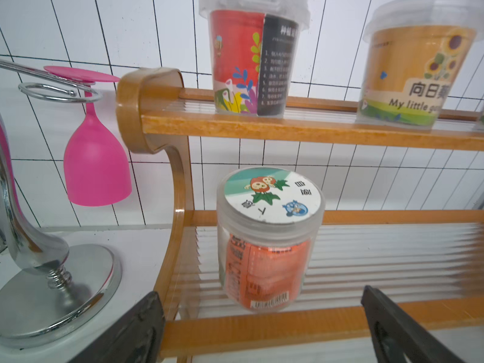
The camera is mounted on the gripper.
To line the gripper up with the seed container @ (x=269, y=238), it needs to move 7 millimetres to the right.
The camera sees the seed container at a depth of 129 millimetres.
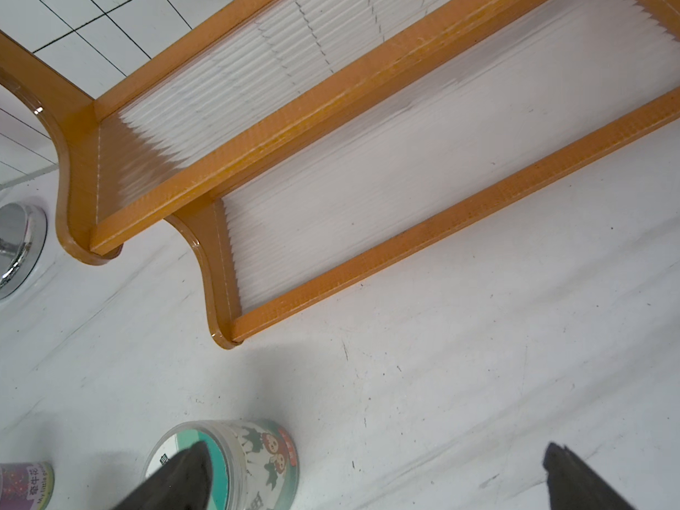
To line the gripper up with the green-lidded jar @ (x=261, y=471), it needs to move 85 millimetres to the left.
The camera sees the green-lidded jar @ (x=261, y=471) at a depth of 273 millimetres.
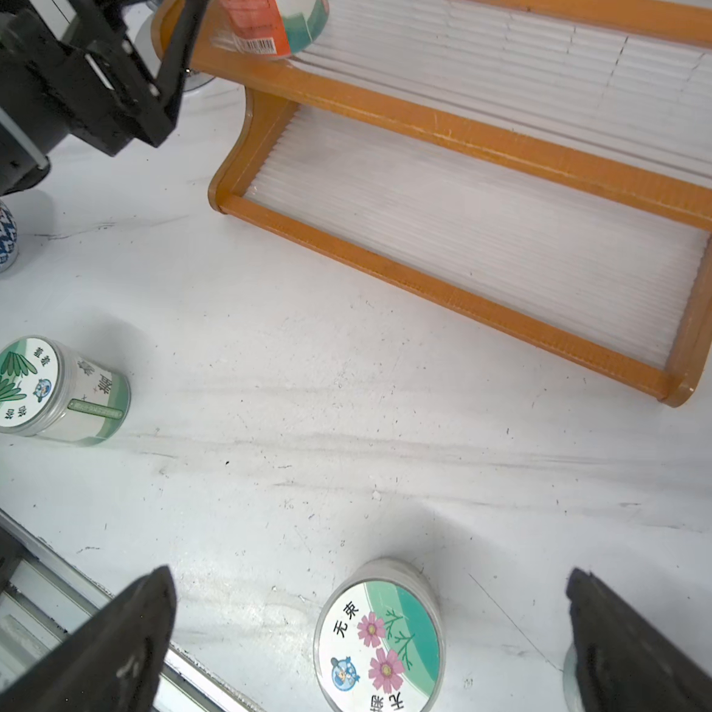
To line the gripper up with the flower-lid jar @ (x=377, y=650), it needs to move 5 millimetres to the right.
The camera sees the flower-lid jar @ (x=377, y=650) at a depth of 252 millimetres.
